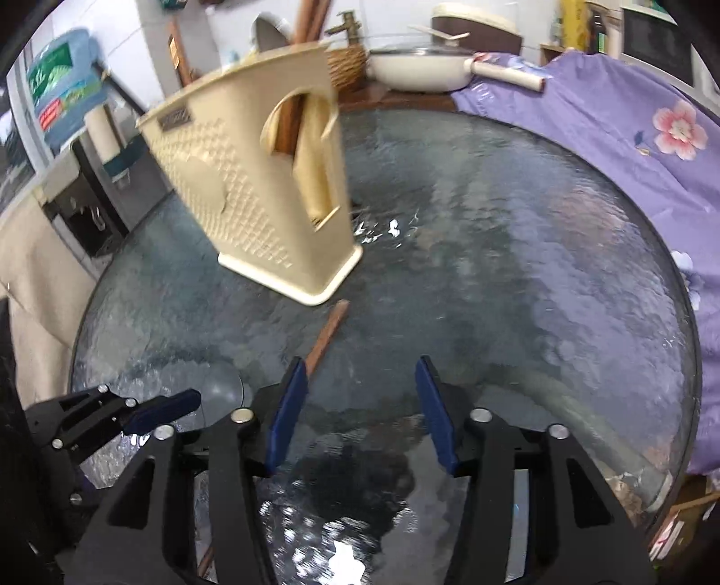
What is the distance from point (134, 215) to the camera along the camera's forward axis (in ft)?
2.102

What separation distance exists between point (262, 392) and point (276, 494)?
80 millimetres

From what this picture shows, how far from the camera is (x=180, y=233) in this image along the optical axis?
0.301m

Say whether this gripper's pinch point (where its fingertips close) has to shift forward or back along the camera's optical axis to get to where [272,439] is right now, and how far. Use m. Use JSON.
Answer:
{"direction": "back", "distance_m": 0.060}

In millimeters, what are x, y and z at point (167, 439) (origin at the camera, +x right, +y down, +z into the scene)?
(-57, 44, 59)

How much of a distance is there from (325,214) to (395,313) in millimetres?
77

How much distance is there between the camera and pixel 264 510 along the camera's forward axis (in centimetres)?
11.0

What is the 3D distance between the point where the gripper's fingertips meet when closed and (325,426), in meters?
0.045

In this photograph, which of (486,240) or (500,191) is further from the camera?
(500,191)

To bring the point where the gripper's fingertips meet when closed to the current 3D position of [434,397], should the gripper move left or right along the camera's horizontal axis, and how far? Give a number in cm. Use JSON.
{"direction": "right", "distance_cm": 2.5}

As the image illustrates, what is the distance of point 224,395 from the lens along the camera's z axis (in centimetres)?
15.9

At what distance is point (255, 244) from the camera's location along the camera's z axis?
0.174m

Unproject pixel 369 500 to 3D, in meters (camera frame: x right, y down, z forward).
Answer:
(0.005, 0.106, 0.111)

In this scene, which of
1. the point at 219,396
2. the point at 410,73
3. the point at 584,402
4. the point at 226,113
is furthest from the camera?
the point at 410,73

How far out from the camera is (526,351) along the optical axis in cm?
14.7

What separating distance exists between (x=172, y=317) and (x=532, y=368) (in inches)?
11.22

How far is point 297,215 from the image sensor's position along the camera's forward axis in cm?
14.0

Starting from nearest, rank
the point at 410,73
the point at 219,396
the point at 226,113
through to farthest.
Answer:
the point at 226,113
the point at 219,396
the point at 410,73

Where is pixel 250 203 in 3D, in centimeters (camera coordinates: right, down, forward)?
(-5.8, -4.6, 13.4)

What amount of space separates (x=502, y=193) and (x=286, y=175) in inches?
9.06

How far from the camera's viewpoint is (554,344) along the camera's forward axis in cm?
14.5

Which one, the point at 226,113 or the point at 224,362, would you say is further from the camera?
the point at 224,362

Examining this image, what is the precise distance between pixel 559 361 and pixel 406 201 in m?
0.196

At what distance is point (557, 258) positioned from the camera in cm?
18.7

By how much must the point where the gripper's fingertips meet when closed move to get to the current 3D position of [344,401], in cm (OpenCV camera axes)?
(-1.0, 2.6, 1.9)

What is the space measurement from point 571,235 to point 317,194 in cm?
22.8
